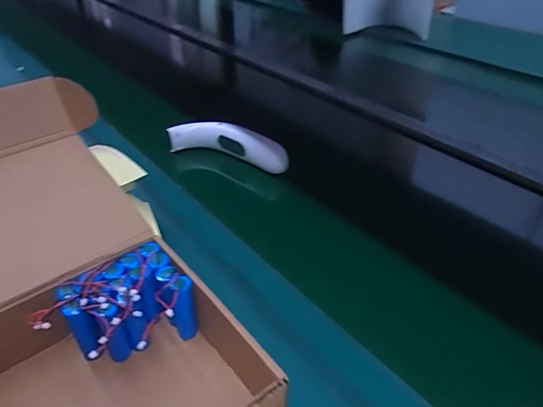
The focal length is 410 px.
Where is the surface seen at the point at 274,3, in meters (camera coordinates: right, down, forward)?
(0.015, -0.851, 1.735)

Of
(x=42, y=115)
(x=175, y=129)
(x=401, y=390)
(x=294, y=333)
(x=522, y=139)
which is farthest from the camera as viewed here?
(x=522, y=139)

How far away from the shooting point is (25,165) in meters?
0.450

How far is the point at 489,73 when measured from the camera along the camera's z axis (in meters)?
1.101

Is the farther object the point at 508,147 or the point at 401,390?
the point at 508,147

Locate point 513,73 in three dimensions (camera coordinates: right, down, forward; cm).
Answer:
(63.9, -34.3, 107.6)

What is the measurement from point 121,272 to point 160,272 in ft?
0.114

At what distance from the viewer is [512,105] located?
111.4cm

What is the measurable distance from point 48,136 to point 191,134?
225mm

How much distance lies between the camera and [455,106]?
3.877ft

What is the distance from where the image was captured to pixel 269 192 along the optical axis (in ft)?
2.120

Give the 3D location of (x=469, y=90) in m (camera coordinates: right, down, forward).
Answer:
(0.561, -0.319, 1.154)

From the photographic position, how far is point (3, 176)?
44.1cm

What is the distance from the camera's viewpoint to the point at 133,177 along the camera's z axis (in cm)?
45.5

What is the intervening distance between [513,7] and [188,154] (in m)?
1.454

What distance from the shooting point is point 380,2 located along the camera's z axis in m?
1.203

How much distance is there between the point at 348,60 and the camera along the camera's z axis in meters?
1.193

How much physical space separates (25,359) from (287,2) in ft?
5.689

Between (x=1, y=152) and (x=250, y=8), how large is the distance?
1528 millimetres

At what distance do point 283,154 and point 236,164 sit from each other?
0.298ft

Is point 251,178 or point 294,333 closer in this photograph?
point 294,333

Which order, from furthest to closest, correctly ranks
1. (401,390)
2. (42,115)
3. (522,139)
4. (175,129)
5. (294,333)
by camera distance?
1. (522,139)
2. (175,129)
3. (42,115)
4. (294,333)
5. (401,390)

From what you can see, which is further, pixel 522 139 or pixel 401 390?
pixel 522 139
